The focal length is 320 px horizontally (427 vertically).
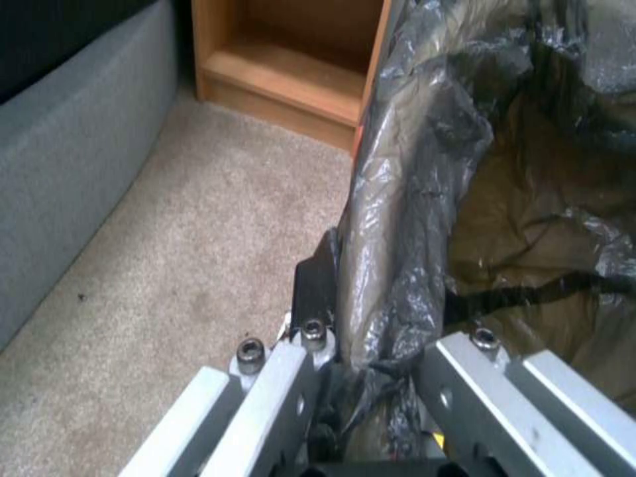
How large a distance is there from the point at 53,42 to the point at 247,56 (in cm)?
44.1

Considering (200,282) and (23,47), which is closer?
(23,47)

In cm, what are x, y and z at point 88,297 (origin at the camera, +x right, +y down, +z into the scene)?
(-31.8, 5.9, 45.4)

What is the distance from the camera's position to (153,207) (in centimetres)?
56.4

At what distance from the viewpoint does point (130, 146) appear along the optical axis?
546 mm

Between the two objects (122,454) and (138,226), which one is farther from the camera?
(138,226)

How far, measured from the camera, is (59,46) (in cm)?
40.5

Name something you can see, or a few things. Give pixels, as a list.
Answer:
- liner (411, 199)

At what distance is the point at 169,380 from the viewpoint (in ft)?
1.38

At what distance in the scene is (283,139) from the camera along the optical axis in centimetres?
73.5

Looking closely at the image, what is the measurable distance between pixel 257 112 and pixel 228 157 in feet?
0.44

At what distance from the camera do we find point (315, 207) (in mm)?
631

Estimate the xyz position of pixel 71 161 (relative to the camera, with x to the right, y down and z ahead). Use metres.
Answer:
(-0.320, -0.079, 0.424)

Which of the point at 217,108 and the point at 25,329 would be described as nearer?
the point at 25,329

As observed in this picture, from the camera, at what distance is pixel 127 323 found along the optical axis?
1.469 feet

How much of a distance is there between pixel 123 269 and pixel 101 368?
4.71 inches

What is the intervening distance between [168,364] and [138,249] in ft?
0.54

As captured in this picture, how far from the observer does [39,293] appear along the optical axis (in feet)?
1.39
